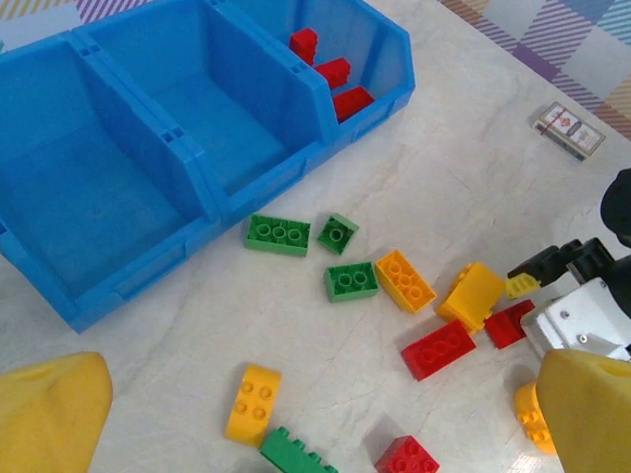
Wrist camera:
* **gripper-closest of the yellow brick located at (x=254, y=402) and the green brick located at (x=271, y=234):** The yellow brick
* **lateral correction for the red lego located at (x=447, y=343):** Right
* **gripper advance to level with the red lego located at (x=447, y=343):** 24 cm
